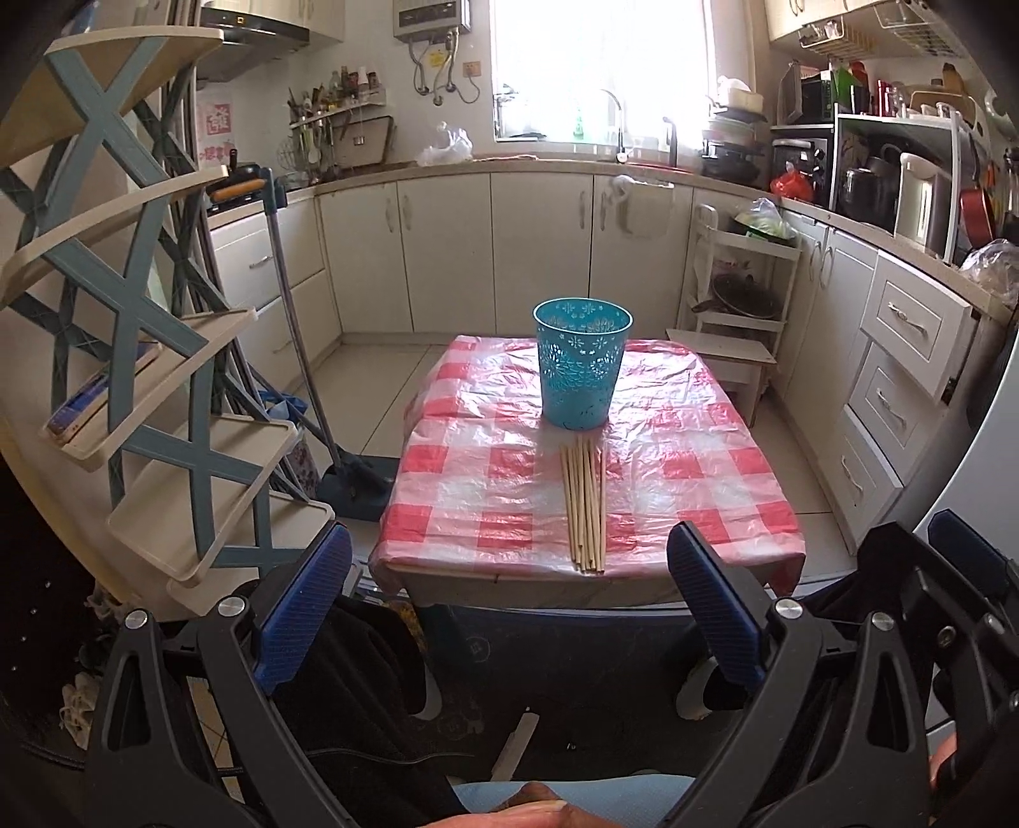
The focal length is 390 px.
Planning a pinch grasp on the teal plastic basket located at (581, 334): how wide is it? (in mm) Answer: 108 mm
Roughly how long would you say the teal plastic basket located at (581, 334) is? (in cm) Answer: 19.5 cm
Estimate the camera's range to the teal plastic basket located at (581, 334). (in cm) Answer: 46.0 cm
